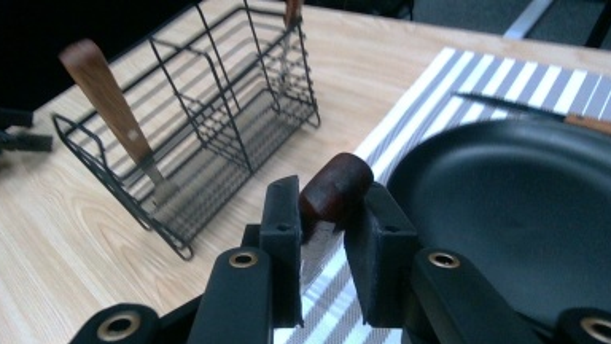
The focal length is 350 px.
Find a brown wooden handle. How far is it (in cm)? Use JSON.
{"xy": [81, 58], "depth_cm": 15.3}
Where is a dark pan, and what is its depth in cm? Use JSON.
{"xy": [508, 187], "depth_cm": 28.6}
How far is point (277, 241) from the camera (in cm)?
7.5
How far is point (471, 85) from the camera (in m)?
0.387
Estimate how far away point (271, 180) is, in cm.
35.9
